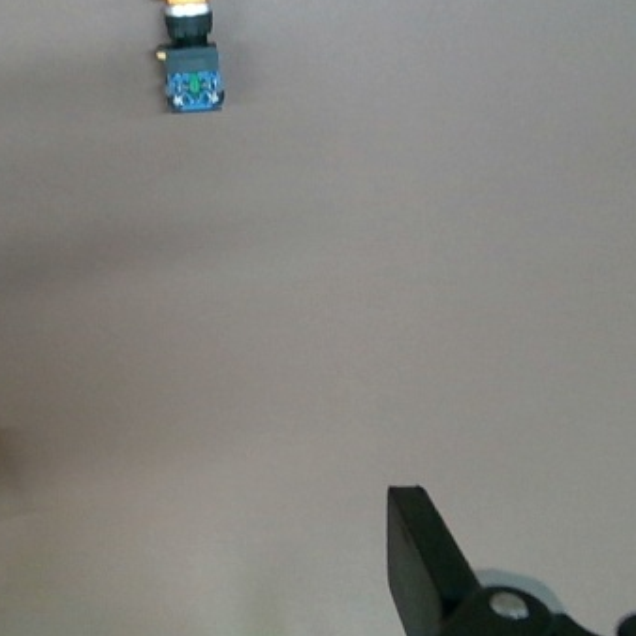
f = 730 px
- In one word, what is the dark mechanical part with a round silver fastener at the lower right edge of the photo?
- Gripper
- Is the button at column 189, row 49 positioned less than 20 centimetres from the arm's fingertips?
- No
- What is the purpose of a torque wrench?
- A torque wrench is used to tighten fasteners to a specified torque.
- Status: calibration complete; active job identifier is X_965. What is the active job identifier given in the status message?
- The active job identifier is X_965.
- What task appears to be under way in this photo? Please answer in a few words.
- Reaching for a small electrical component
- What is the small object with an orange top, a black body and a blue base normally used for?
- It is normally used to switch an electrical circuit by hand.
